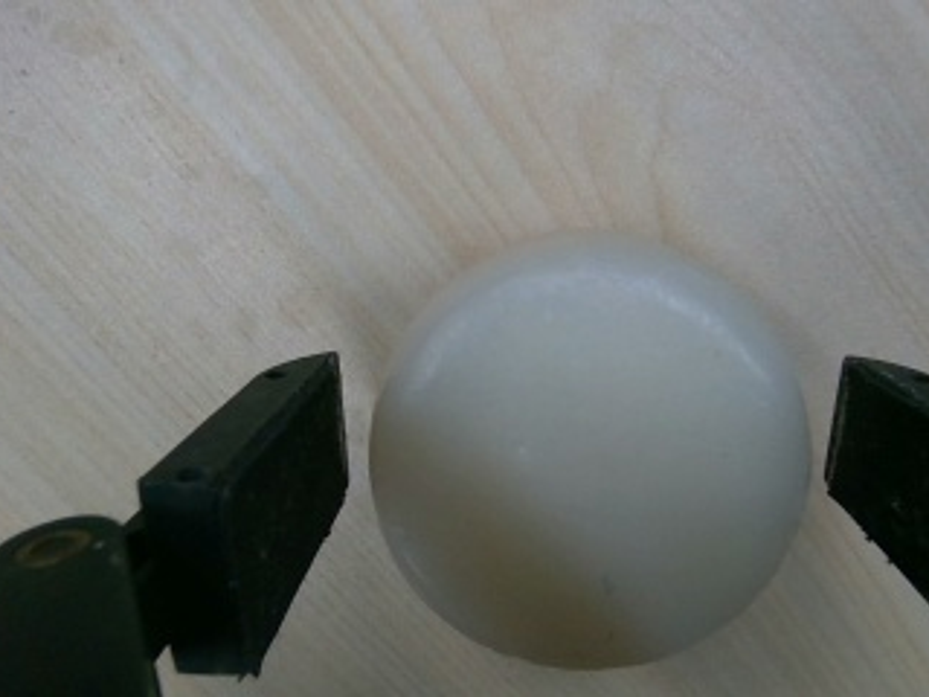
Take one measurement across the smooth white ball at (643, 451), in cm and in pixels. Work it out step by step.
Actual size ≈ 5.6 cm
Opposite edges: (373, 451), (808, 451)
Apparent size = 808 - 373 = 435 px
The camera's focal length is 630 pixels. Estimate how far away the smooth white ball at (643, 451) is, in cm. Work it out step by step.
Distance from the camera = focal length · actual size / apparent size = 630 · 5.6 / 435 = 8.1 cm
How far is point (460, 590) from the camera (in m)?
0.08
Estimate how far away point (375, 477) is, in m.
0.08
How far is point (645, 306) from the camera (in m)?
0.08
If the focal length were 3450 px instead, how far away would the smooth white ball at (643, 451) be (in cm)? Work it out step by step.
Distance from the camera = focal length · actual size / apparent size = 3450 · 5.6 / 435 = 44.4 cm
